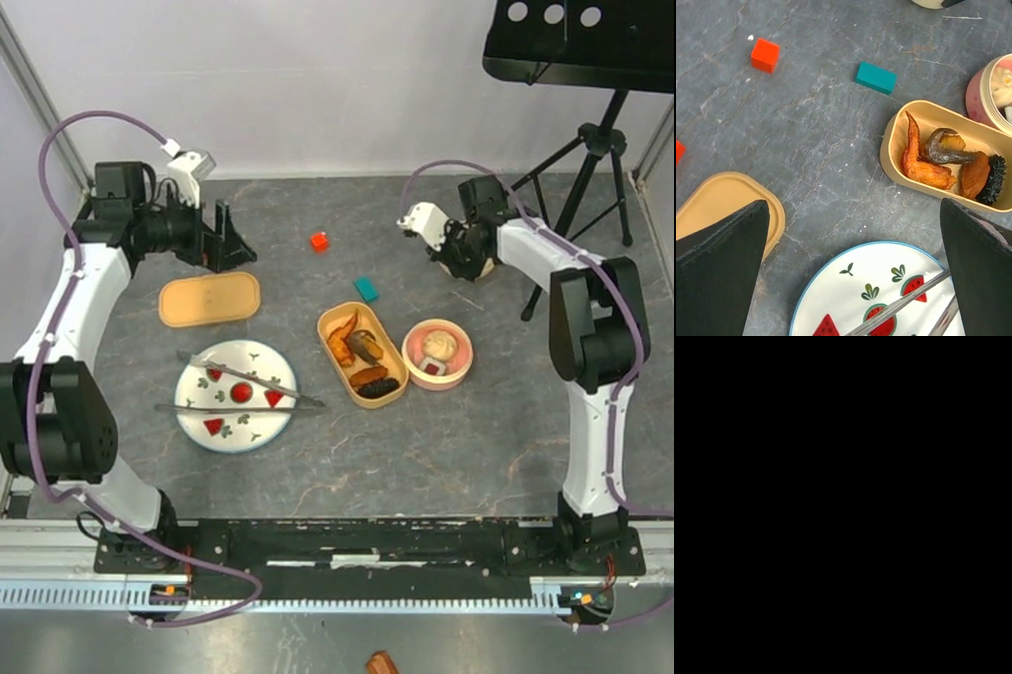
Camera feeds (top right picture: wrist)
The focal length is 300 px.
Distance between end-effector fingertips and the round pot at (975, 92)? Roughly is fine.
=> The separation between the fingertips and the round pot at (975, 92) measures 32 cm.
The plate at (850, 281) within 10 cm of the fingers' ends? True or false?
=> false
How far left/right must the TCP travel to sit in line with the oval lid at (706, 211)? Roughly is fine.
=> To line the gripper up with the oval lid at (706, 211), it needs to move 16 cm to the left.
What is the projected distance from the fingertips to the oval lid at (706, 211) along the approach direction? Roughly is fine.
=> The fingertips would draw even with the oval lid at (706, 211) after a forward move of 9 cm.
